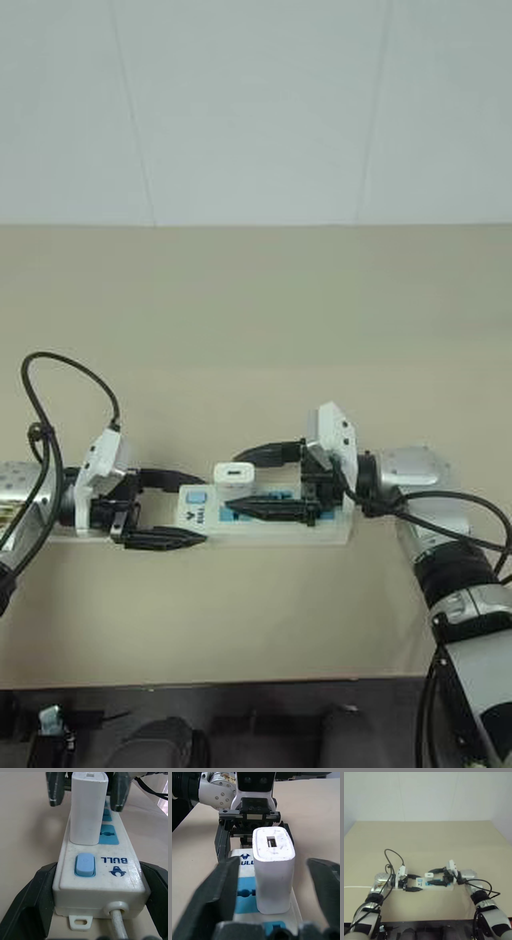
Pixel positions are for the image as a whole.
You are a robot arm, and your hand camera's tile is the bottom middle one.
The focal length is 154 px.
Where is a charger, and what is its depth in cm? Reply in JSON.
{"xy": [273, 870], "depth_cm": 8.8}
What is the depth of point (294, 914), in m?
0.109
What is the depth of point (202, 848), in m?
0.245
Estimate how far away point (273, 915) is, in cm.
10.8
